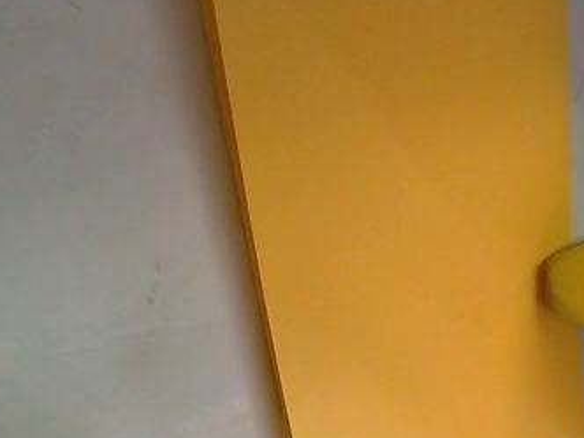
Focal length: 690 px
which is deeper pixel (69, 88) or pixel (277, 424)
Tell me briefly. Pixel (277, 424), by depth.
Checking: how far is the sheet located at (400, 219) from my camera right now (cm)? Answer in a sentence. It's about 14.1 cm away.
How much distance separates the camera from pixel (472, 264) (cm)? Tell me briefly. About 15.5 cm.
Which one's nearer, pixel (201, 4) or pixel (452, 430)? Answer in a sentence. Pixel (201, 4) is the nearer one.
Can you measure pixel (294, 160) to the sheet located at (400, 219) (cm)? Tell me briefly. Best guess: 2.9 cm.
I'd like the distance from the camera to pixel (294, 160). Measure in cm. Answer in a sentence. Pixel (294, 160) sits about 12.4 cm away.
